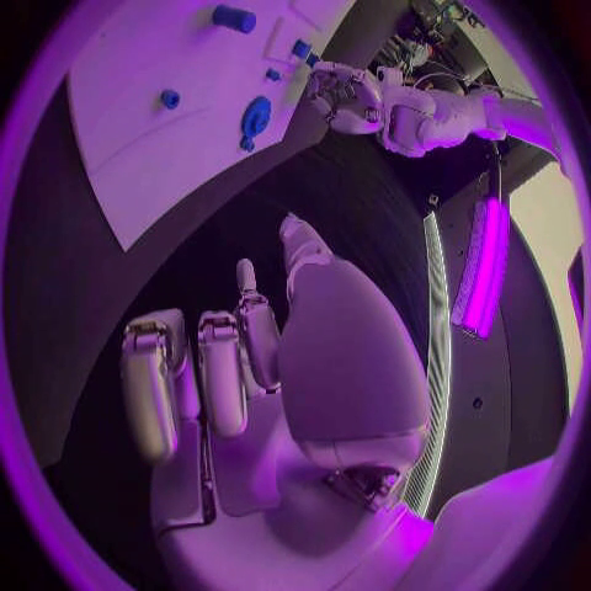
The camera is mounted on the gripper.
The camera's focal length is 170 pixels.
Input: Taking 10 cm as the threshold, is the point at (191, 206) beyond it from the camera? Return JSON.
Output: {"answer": true}
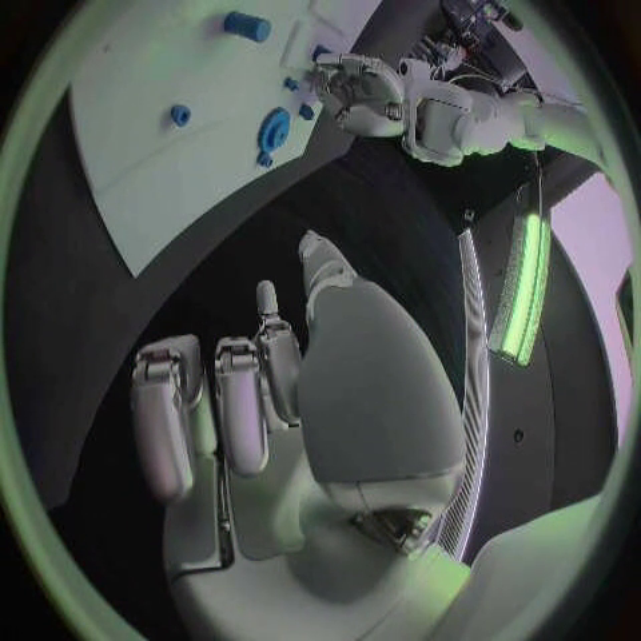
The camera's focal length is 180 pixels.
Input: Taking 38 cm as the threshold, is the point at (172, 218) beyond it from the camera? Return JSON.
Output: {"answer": false}
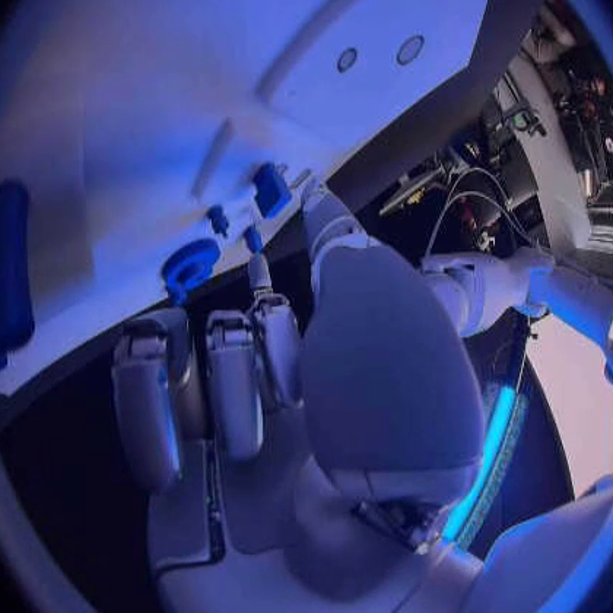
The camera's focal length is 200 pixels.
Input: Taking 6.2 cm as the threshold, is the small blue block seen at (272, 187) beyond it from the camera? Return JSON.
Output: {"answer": true}
